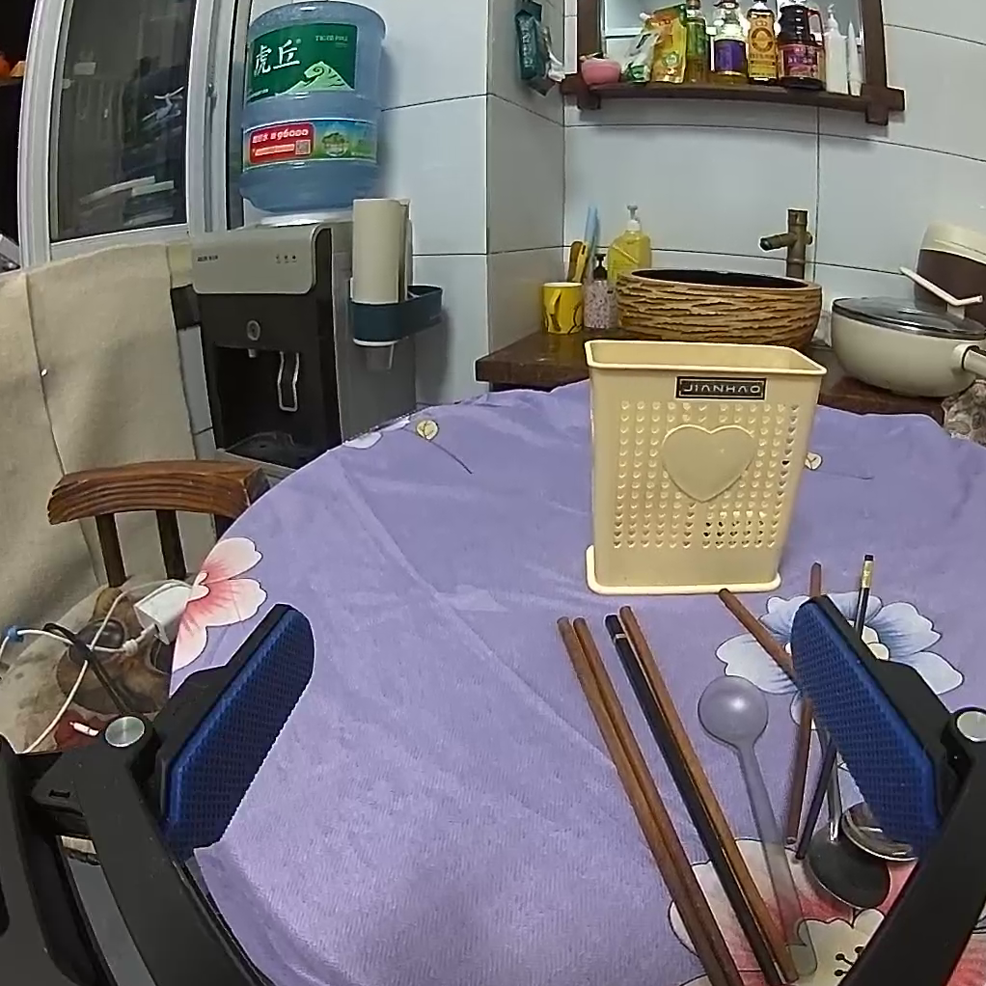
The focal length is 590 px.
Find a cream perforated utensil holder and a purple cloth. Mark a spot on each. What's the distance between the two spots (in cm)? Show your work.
Cream perforated utensil holder: at (698, 427), depth ≈ 33.8 cm
Purple cloth: at (435, 855), depth ≈ 19.5 cm
Gap across the image ≈ 22.1 cm
Depth gap = 33.8 − 19.5 = 14.3 cm
Distance = √(gap across the image² + depth gap²) = √(22.1² + 14.3²) = 26.3 cm
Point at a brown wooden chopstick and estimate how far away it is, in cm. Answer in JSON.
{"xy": [633, 772], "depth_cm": 23.6}
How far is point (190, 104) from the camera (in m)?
0.86
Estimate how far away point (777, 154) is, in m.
1.15
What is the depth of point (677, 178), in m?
1.25
